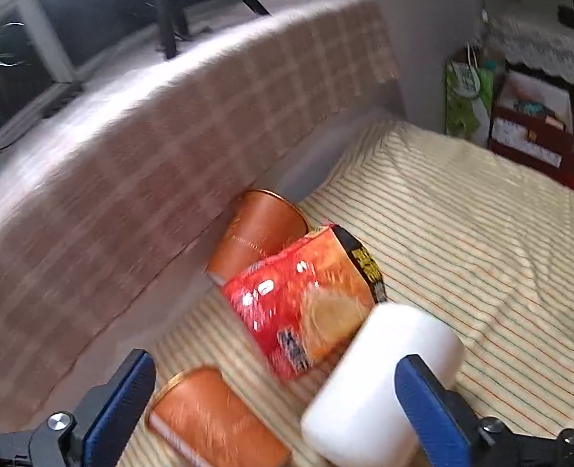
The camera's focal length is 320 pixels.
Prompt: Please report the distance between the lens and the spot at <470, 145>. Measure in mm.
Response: 374

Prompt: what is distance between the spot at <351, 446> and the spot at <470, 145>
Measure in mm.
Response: 390

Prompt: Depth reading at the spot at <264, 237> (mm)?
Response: 278

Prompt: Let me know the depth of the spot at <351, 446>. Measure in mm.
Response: 138

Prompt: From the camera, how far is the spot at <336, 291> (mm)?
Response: 204

